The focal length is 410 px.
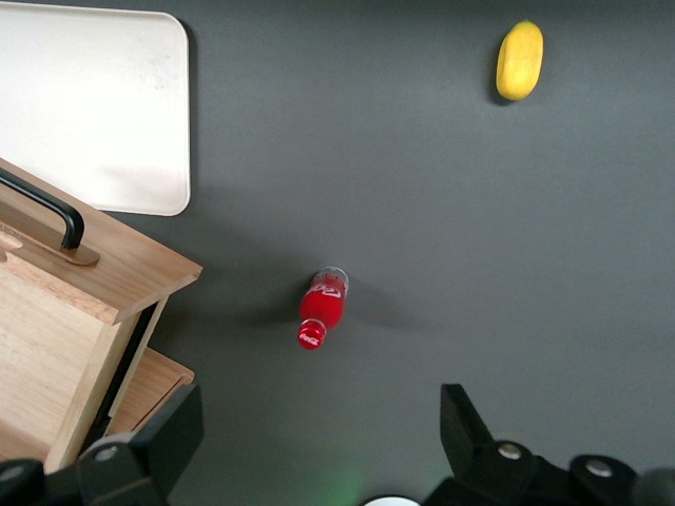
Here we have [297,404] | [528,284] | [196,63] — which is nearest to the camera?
[196,63]

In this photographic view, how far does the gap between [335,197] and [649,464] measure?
26.41 inches

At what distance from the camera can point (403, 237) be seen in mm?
595

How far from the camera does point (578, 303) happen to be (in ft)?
1.976

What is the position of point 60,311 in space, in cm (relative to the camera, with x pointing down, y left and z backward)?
(6.0, 29.2, -41.7)

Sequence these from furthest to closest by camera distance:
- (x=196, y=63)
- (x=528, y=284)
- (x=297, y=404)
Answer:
(x=297, y=404)
(x=528, y=284)
(x=196, y=63)

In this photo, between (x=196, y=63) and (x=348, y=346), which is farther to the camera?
(x=348, y=346)

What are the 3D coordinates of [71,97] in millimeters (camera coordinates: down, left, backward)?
(-222, 386, -572)

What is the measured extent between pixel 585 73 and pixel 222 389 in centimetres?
71.1

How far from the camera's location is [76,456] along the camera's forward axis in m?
0.404

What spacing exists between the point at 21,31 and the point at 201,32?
0.252 meters

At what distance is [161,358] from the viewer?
2.148ft

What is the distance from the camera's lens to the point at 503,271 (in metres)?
0.597

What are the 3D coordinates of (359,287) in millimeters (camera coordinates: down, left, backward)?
(51, -25, -617)

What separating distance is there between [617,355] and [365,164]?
484 millimetres

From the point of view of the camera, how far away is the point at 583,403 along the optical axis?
64.1 cm

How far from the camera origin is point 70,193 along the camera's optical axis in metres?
0.605

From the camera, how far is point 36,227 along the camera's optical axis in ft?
1.103

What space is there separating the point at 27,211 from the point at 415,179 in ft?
1.452

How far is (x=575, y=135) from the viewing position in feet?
1.795

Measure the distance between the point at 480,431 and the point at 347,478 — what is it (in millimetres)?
686

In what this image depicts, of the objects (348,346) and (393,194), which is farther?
(348,346)

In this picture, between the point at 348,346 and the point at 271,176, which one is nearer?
the point at 271,176
